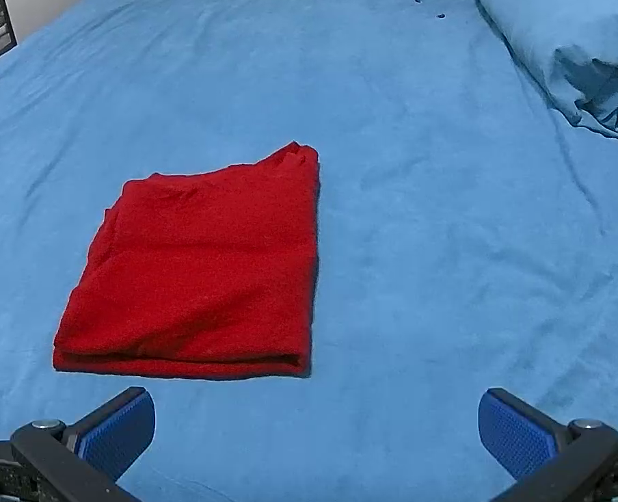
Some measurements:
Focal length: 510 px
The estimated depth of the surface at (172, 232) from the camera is 52.4cm.
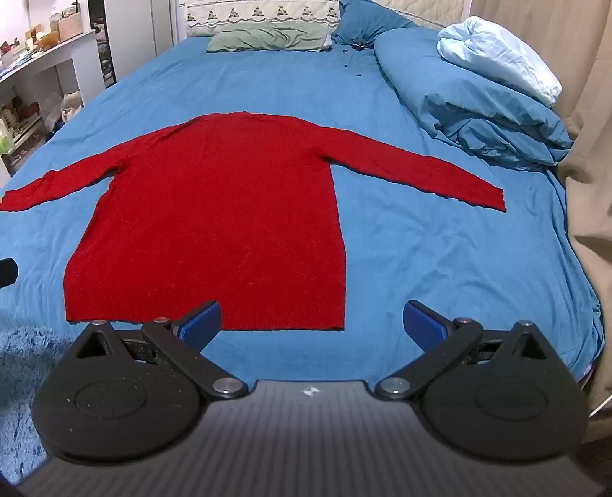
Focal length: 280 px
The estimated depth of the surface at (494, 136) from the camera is 61.3cm.
